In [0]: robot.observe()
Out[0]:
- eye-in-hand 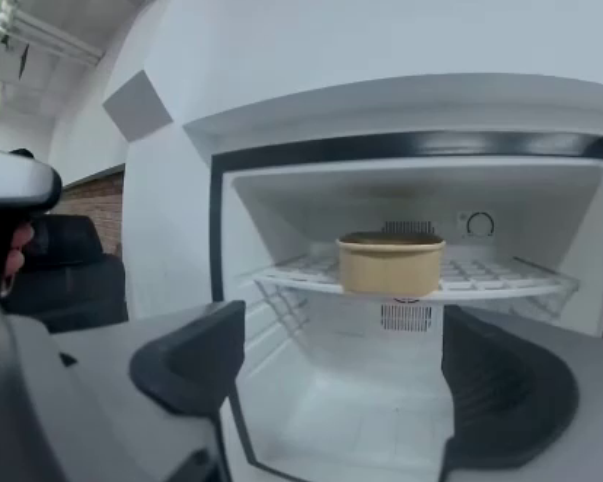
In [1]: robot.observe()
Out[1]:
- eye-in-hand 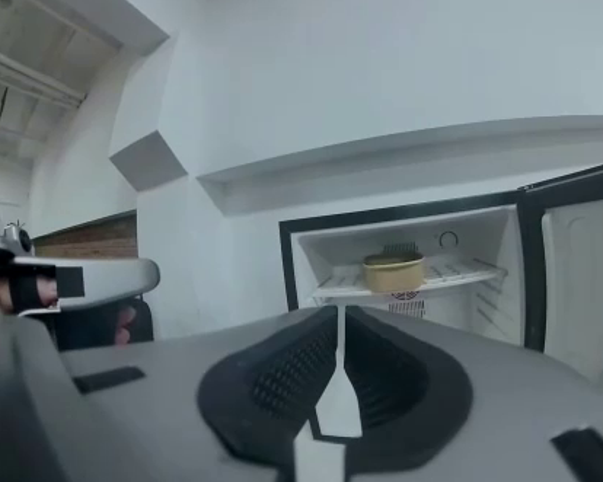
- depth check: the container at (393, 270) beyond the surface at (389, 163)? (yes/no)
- No.
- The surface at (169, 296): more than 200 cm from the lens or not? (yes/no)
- No.
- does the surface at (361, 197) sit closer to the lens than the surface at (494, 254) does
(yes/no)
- No.
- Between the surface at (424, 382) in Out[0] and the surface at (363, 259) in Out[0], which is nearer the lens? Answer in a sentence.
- Comparing how far the surface at (363, 259) in Out[0] and the surface at (424, 382) in Out[0] are from the camera, the nearer is the surface at (363, 259) in Out[0].
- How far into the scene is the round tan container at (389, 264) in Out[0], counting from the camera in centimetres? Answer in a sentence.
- Measured from the camera, the round tan container at (389, 264) in Out[0] is 18 cm away.
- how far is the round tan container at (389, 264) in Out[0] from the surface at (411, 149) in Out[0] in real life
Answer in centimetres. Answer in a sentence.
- The real-world distance between the surface at (411, 149) in Out[0] and the round tan container at (389, 264) in Out[0] is approximately 10 cm.
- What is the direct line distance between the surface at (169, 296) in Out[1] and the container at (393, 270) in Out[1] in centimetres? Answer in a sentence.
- From the surface at (169, 296) in Out[1] to the container at (393, 270) in Out[1] it is 89 cm.
